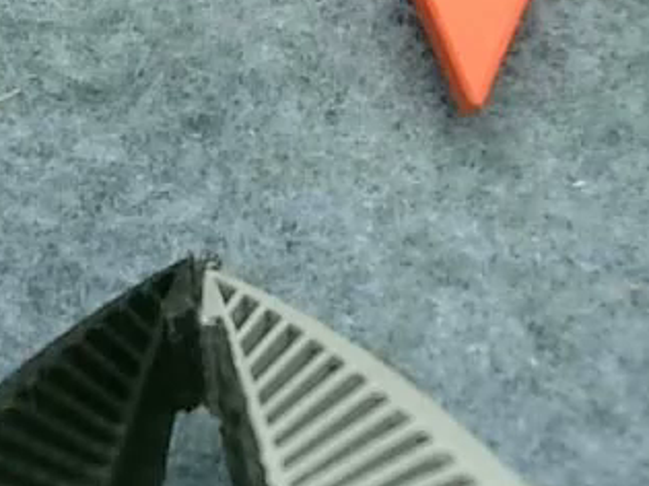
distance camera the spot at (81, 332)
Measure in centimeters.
11.1 cm
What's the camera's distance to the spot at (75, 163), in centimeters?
13.3 cm
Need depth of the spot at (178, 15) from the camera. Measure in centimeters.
13.3 cm
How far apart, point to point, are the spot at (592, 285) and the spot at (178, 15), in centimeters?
7.0 cm
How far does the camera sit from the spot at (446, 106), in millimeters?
135 mm
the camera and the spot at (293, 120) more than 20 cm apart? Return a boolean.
false
